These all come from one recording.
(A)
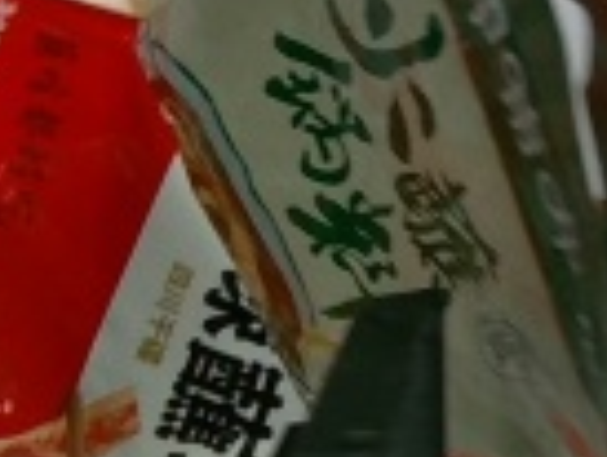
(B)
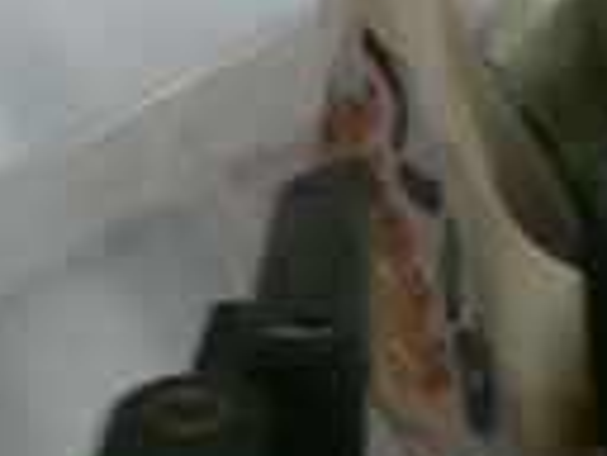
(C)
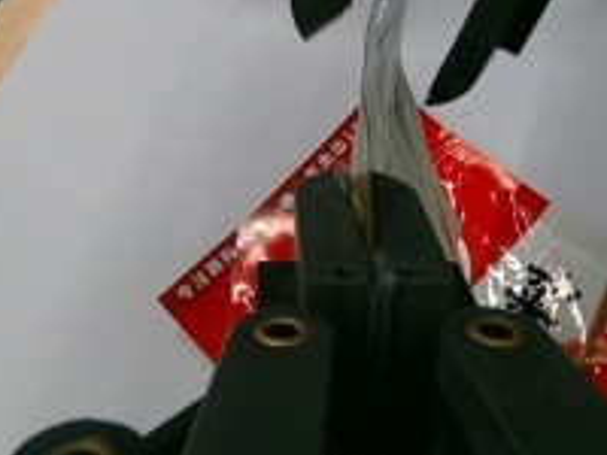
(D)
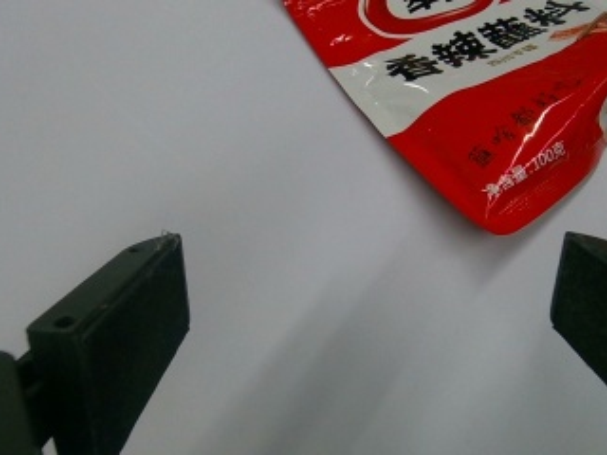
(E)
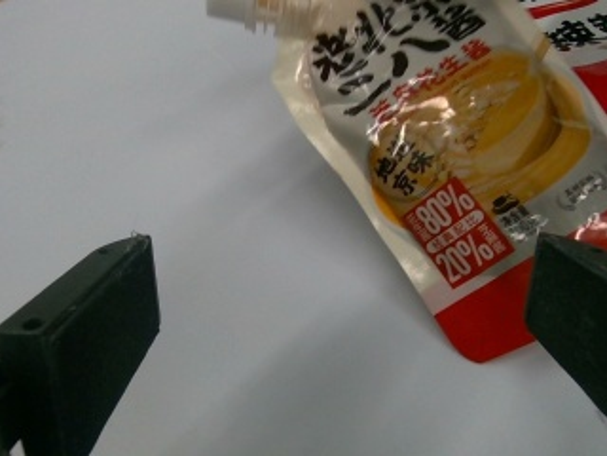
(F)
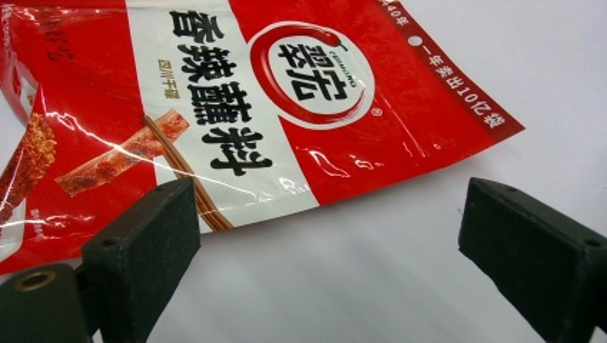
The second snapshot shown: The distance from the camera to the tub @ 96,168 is 0.237m.
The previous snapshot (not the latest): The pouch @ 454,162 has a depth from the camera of 0.144m.
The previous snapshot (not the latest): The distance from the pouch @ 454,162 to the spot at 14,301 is 0.184m.
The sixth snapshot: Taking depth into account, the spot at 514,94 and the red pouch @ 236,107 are 0.169m apart.
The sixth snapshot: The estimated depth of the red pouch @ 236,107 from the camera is 0.147m.
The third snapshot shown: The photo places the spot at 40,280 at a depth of 0.366m.
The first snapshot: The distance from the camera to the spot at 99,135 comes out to 0.248m.
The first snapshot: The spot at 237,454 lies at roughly 0.241m from the camera.
